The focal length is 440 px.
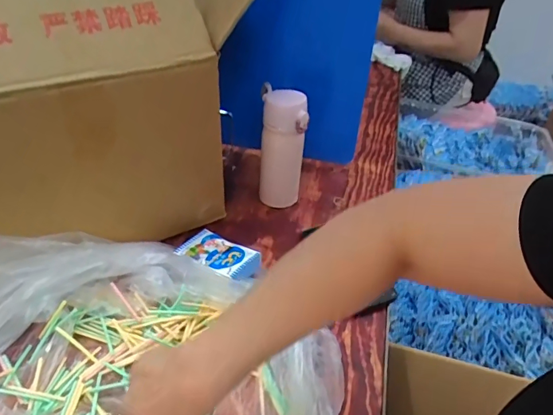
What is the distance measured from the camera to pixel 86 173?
558 mm

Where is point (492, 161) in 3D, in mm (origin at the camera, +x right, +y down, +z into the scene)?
(568, -121, 1144)

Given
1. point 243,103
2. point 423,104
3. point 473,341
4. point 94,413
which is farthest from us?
point 423,104

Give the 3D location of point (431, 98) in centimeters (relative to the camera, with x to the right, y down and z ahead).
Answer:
(51.0, -36.0, 143.3)

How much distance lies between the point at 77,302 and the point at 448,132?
44.56 inches

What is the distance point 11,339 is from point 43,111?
0.874 feet

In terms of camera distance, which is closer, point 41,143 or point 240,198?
point 41,143

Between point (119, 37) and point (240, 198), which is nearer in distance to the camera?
point (119, 37)

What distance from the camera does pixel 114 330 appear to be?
0.531 metres

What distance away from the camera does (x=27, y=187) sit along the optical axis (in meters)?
0.522

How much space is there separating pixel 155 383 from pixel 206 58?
36.2 cm

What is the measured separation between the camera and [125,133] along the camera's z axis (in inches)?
22.31

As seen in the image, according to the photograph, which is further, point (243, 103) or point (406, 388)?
point (243, 103)

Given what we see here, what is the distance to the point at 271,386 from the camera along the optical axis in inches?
18.55

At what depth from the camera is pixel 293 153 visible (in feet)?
2.280

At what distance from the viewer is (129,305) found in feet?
1.780

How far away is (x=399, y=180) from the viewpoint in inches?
40.42

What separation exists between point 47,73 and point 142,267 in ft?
0.829

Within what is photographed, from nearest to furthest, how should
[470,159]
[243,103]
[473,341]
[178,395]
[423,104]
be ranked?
[178,395] → [473,341] → [243,103] → [470,159] → [423,104]

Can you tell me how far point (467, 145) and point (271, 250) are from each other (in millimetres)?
837

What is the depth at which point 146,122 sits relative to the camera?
573mm

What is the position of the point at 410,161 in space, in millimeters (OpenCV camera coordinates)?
(335, -114, 1087)

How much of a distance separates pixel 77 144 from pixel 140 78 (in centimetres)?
10.9
